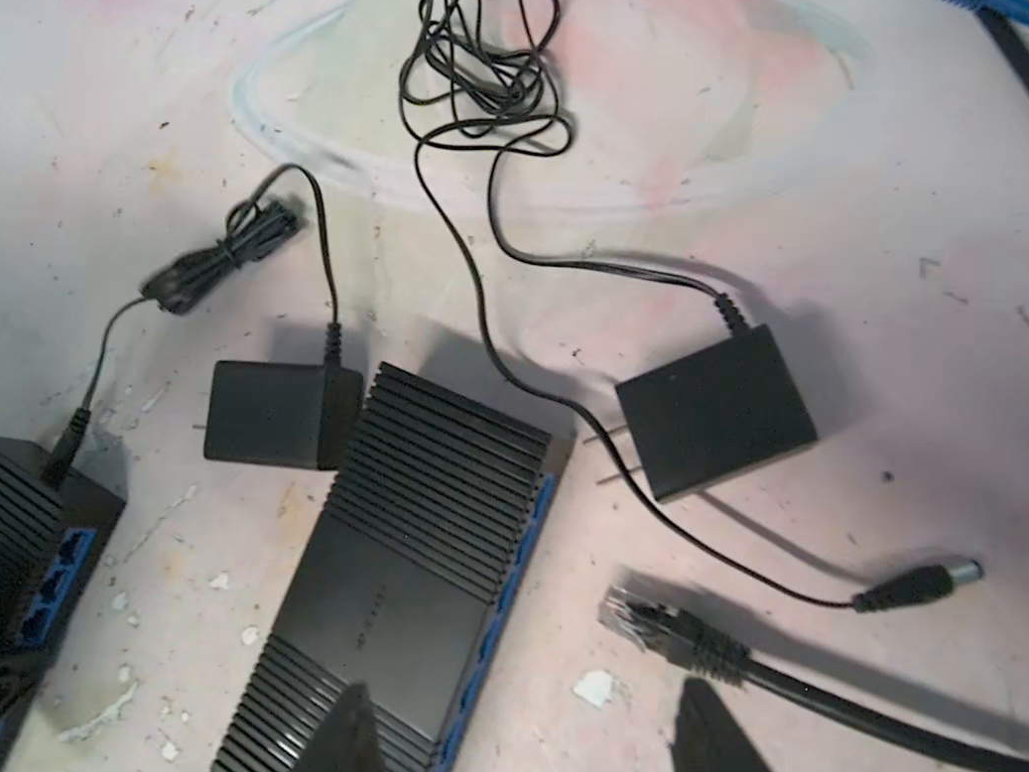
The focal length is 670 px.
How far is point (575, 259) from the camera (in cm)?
23.7
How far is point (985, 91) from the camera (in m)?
0.220
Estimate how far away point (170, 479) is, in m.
0.277
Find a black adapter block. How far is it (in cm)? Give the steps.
Pixel: (712, 414)
Edge pixels: (635, 447), (792, 382)
Span in the image = sqrt((792 - 635)**2 + (447 - 382)**2) = 170 px
Actual span ~ 4.8 cm
Distance from the camera = focal length * actual span / span in the image = 670 * 4.8 / 170 = 18.9 cm
